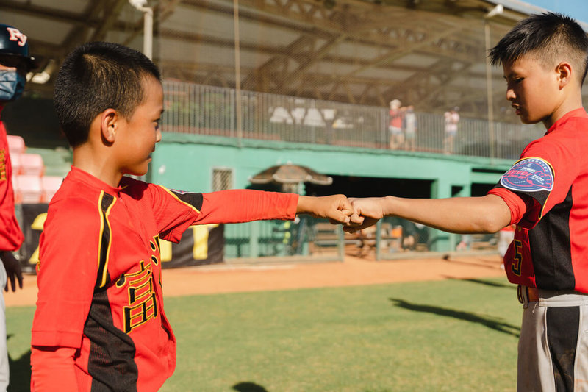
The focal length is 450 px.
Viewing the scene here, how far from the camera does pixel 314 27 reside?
17.9 meters

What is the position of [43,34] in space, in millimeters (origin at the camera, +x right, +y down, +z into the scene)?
(-10388, -6681, 18734)

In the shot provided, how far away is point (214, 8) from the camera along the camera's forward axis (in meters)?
15.7

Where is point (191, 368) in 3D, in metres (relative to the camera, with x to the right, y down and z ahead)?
(-1.04, 1.75, 4.57)

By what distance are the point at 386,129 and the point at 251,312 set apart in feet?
45.2

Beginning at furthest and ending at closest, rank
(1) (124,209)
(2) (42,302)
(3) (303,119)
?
1. (3) (303,119)
2. (1) (124,209)
3. (2) (42,302)

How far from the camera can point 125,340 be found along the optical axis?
5.29ft

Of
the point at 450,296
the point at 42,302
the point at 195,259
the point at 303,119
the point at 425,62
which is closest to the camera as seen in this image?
the point at 42,302

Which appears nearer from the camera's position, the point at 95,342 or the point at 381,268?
the point at 95,342

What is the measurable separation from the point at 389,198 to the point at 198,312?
6.09m

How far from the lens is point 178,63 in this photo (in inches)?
592

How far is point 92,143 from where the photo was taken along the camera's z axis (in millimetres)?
1683

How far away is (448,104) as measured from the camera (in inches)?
855

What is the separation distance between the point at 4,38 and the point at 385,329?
5317mm

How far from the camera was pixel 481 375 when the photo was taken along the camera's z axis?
4434mm

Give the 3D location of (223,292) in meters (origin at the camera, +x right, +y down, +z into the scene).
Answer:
(-1.44, 1.95, 9.15)

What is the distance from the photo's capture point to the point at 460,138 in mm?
20750

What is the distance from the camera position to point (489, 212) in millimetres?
1574

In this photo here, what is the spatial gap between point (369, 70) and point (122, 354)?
66.4ft

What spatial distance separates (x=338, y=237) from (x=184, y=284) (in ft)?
20.1

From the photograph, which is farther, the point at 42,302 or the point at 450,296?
the point at 450,296

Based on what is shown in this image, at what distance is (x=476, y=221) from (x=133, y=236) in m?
1.24

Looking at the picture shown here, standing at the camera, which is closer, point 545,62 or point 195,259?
point 545,62
